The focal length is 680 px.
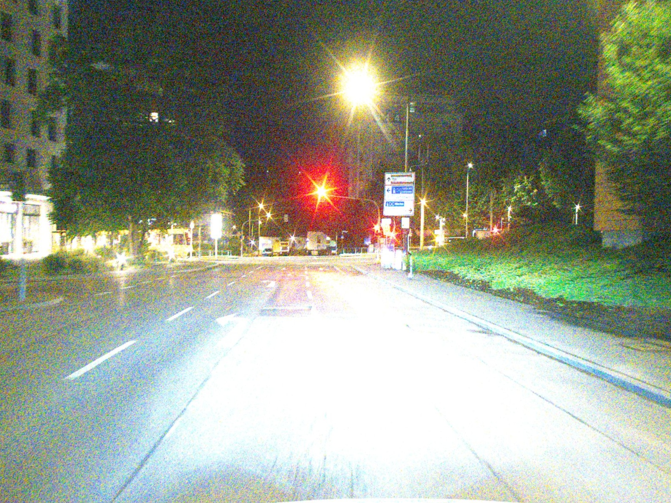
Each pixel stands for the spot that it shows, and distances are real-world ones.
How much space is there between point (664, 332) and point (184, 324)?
28.7 ft

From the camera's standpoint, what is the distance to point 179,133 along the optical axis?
44.0 m

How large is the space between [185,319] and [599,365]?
805 cm

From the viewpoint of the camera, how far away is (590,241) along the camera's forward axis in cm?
2366

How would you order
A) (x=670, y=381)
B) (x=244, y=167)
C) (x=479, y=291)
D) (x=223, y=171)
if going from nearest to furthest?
(x=670, y=381) < (x=479, y=291) < (x=223, y=171) < (x=244, y=167)

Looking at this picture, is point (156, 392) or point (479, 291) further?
point (479, 291)

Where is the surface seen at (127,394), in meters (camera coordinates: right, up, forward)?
(-2.07, -1.36, 6.88)

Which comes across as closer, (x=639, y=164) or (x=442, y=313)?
(x=639, y=164)

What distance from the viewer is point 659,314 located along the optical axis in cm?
1290

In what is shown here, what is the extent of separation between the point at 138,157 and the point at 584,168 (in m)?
39.4

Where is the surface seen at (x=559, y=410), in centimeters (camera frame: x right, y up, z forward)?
(220, -149, 659)

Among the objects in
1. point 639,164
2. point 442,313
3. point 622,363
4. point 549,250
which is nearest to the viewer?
point 622,363

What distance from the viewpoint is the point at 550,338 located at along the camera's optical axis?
1149 cm

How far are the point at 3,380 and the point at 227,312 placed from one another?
26.0ft

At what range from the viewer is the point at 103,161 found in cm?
3656

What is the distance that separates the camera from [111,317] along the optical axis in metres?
13.8

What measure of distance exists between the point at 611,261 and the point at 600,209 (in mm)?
4269

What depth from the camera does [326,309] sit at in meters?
16.3

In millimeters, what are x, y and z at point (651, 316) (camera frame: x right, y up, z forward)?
(5995, -1181, 12643)

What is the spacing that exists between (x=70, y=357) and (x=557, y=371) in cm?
644

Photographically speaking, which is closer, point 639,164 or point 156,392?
point 156,392

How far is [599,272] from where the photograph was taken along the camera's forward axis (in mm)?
17088

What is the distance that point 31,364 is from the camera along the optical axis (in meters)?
8.59
